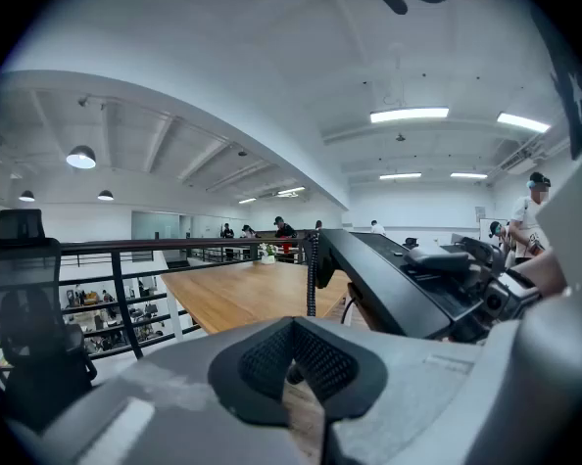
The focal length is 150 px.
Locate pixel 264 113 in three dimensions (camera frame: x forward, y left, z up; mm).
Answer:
(1703, 353, 1629)

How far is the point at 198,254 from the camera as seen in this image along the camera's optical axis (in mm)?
5102

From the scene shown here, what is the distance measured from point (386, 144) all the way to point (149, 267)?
7.408 meters

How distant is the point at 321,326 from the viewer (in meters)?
0.082

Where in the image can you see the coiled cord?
[312, 270]

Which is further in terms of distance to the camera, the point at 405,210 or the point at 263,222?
the point at 263,222

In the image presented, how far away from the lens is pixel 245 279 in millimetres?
817

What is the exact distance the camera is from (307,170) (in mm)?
2670

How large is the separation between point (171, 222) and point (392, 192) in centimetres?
844.2

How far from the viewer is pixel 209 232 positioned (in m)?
5.712

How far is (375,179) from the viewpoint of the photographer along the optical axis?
4781 millimetres

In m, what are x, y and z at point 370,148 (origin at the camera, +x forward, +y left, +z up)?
(3.441, -2.130, 2.269)

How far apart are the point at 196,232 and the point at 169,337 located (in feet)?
18.233

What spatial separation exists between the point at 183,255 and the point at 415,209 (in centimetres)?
877.0

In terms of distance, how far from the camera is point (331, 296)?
0.610 metres

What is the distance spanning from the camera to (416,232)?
4.127 meters

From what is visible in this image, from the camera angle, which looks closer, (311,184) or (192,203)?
(311,184)

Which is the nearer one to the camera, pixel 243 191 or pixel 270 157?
pixel 270 157
